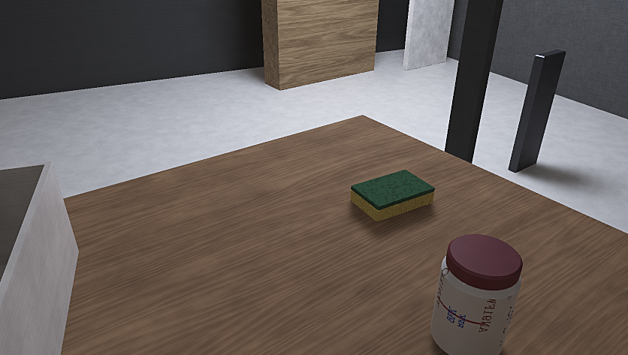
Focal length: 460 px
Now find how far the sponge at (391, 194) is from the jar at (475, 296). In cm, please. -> approx. 26.0 centimetres
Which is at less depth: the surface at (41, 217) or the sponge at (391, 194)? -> the surface at (41, 217)
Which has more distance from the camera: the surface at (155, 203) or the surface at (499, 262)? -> the surface at (155, 203)
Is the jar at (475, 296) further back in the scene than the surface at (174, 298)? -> no
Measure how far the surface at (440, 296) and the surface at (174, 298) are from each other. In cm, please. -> approx. 26.9 centimetres
